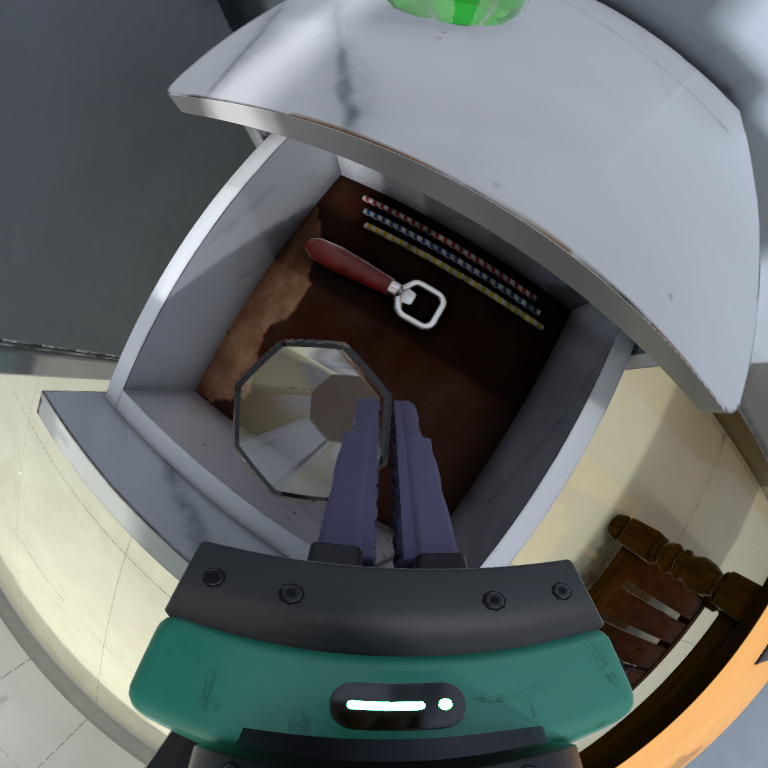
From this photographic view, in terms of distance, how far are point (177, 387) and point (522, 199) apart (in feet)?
0.991

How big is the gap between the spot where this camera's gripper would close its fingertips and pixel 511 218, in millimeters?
110

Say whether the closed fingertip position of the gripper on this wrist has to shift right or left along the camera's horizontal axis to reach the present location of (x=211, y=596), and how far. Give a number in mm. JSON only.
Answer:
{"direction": "left", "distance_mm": 31}

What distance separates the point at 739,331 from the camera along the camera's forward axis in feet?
0.313

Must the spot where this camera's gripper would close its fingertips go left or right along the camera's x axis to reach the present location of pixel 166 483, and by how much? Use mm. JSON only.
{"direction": "left", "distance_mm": 138}

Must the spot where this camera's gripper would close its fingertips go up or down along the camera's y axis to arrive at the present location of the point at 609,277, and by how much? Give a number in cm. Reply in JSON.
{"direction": "up", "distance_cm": 5.6}

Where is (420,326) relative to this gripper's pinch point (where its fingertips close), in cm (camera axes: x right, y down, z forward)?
(3.1, -6.5, 11.3)

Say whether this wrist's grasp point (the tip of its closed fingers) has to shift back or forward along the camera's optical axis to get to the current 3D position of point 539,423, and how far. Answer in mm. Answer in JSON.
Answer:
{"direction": "forward", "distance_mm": 63}

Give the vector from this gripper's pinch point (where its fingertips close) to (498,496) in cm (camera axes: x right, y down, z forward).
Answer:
(8.4, 6.8, 5.6)

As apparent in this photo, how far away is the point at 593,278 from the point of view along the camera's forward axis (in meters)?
0.103

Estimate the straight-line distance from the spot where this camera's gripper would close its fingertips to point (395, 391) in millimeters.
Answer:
123

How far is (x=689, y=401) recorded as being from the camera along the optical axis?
596mm

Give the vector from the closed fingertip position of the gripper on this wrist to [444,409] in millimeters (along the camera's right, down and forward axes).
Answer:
(53, 7, 121)

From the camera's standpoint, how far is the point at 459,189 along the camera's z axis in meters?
0.106

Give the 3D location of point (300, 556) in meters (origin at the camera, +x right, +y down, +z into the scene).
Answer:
(-0.053, 0.110, 0.185)

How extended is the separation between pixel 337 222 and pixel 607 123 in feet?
0.834

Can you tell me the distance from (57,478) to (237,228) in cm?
112.8

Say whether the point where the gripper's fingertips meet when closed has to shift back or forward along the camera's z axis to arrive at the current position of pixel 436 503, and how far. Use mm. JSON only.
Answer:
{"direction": "back", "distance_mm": 76}

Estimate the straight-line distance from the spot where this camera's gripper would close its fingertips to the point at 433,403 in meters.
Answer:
0.129

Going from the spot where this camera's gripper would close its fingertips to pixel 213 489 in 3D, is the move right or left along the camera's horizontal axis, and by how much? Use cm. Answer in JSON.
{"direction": "left", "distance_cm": 11.2}
